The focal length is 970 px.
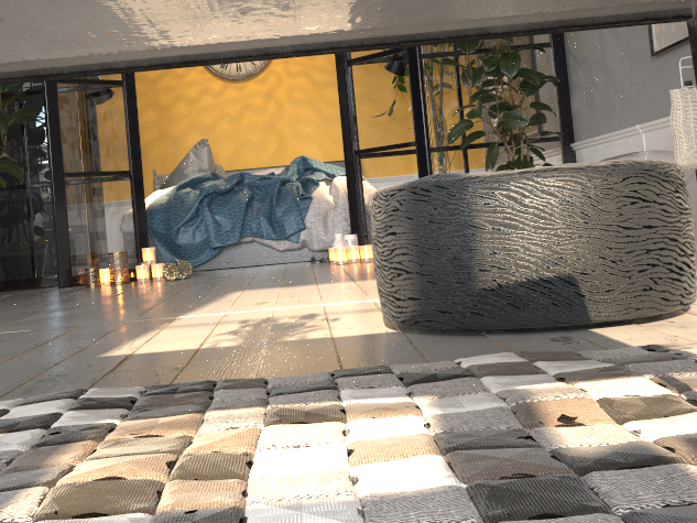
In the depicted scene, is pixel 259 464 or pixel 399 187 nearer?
pixel 259 464

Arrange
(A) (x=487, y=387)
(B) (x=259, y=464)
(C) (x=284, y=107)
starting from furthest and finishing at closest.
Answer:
(C) (x=284, y=107), (A) (x=487, y=387), (B) (x=259, y=464)

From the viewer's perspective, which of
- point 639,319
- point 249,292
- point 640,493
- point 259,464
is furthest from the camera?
point 249,292

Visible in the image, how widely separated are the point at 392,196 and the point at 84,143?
382cm

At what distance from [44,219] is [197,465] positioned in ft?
16.9

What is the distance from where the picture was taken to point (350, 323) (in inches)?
101

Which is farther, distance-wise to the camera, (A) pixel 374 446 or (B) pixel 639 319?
(B) pixel 639 319

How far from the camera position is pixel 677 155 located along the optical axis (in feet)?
12.0

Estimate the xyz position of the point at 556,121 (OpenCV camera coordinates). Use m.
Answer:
(1.27, -0.86, 6.04)

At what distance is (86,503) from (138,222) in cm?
505

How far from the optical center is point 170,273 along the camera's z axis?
5.45 meters

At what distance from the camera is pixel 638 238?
2.05 metres

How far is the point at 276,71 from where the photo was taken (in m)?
8.56

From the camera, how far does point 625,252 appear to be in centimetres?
204

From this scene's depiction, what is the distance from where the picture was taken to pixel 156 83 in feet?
27.9

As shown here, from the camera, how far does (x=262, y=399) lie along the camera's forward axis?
4.72 ft

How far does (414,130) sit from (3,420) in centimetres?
438

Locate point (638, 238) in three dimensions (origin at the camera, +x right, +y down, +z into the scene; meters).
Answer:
(0.59, -0.05, 2.05)

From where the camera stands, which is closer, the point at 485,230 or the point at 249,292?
the point at 485,230

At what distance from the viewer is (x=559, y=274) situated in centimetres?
201

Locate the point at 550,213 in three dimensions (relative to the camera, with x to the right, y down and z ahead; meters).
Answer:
(0.41, -0.10, 2.01)

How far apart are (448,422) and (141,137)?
25.3 ft

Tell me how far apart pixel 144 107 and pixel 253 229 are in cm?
276
